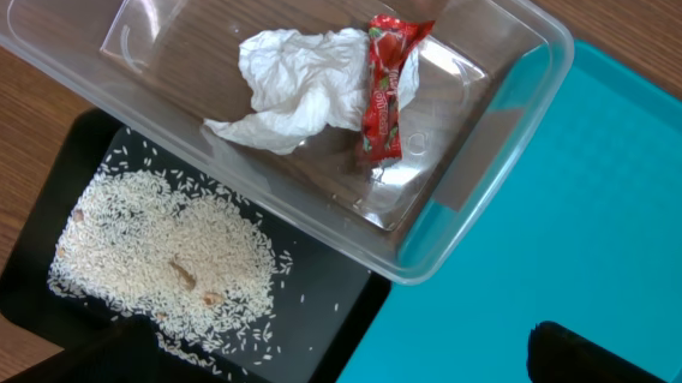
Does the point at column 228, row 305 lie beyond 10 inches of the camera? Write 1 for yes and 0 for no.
1
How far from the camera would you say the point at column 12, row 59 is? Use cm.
32.2 centimeters
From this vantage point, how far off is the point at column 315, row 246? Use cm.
33.8 centimeters
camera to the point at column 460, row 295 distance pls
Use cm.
34.3 centimeters
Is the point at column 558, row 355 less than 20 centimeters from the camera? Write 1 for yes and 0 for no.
1
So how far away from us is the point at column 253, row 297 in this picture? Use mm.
341 millimeters
